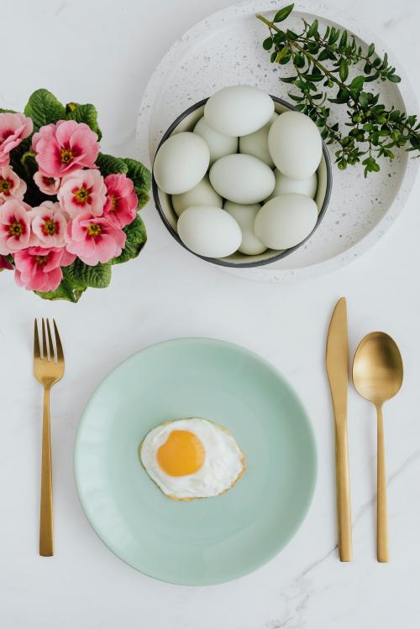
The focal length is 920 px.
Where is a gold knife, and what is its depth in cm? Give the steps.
Pixel: (339, 418)
Edge pixels: (339, 299), (344, 558)
Size in the image = √((344 - 339)² + (558 - 299)²) = 259 px
True size ≈ 22.9 cm
Distance = focal length × true size / size in the image = 920 × 22.9 / 259 = 81.3 cm
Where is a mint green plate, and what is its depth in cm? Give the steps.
Pixel: (207, 520)
Edge pixels: (184, 339), (207, 584)
Size in the image = √((207 - 184)² + (584 - 339)²) = 246 px
True size ≈ 21.8 cm
Distance = focal length × true size / size in the image = 920 × 21.8 / 246 = 81.5 cm
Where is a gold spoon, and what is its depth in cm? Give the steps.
Pixel: (378, 391)
Edge pixels: (376, 332), (383, 560)
Size in the image = √((383 - 376)² + (560 - 332)²) = 228 px
True size ≈ 20.2 cm
Distance = focal length × true size / size in the image = 920 × 20.2 / 228 = 81.5 cm
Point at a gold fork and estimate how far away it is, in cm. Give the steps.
Pixel: (47, 379)
Edge pixels: (45, 555), (47, 319)
Size in the image = √((47 - 45)² + (555 - 319)²) = 236 px
True size ≈ 21.1 cm
Distance = focal length × true size / size in the image = 920 × 21.1 / 236 = 82.3 cm
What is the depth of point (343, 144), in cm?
76.4
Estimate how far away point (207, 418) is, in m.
0.817
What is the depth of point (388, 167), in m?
0.788
